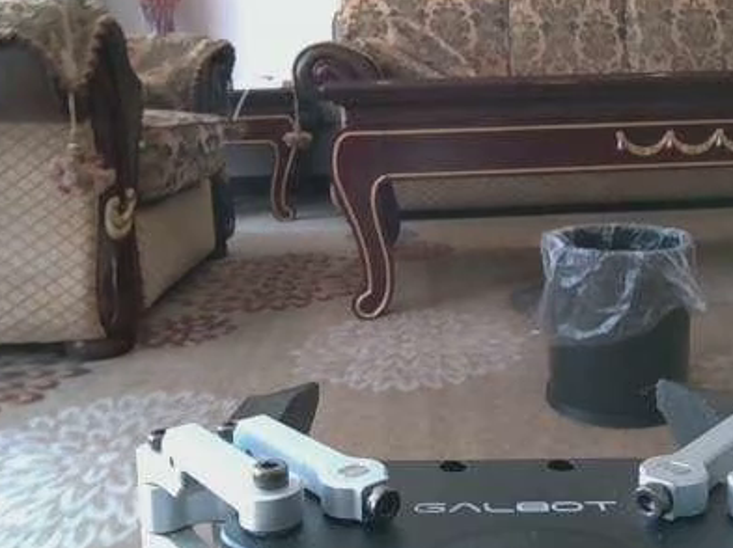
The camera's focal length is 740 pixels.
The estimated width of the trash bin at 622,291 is 21.4 cm.
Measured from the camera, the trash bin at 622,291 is 103.6 cm away.
